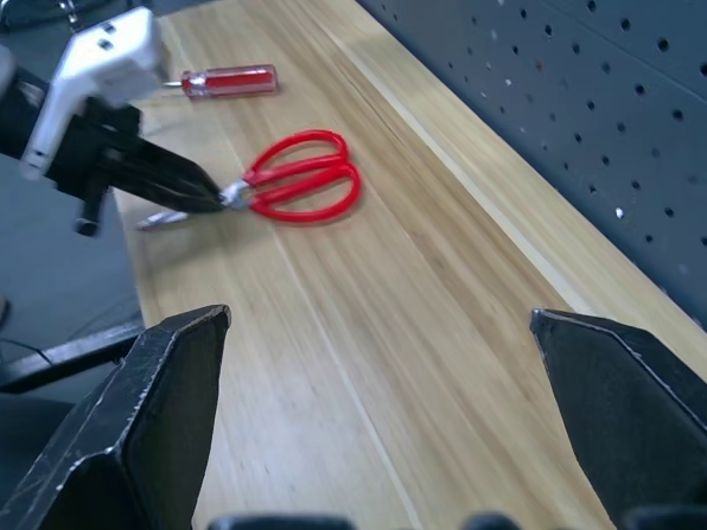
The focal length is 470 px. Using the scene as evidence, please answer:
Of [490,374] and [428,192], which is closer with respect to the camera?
[490,374]

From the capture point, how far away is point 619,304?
0.909 ft

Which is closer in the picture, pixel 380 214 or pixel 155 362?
pixel 155 362

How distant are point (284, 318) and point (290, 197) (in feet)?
0.325

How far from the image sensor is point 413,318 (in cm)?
28.4

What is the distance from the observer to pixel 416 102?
0.400 metres

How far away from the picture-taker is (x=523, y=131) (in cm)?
33.9

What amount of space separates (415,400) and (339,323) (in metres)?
0.065

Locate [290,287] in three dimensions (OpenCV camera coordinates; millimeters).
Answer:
(-42, 15, 307)

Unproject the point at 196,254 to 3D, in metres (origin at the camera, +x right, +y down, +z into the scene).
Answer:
(-0.112, -0.008, 0.331)

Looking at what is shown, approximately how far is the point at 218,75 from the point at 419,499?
36.9 cm

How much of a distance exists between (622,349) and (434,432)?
0.187 meters

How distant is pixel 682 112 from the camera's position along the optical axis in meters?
0.223

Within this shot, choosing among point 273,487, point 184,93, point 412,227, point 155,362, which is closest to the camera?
point 155,362

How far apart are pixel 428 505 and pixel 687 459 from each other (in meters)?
0.190

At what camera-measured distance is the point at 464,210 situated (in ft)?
1.075

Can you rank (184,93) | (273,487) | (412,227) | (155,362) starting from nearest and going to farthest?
1. (155,362)
2. (273,487)
3. (412,227)
4. (184,93)

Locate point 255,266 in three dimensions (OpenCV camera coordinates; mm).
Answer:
(-67, 1, 320)

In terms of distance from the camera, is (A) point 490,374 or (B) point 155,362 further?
(A) point 490,374

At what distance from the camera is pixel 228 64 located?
1.505ft

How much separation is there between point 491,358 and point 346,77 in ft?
0.963

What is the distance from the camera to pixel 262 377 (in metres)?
0.274

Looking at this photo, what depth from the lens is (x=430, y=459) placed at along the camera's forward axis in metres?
0.239
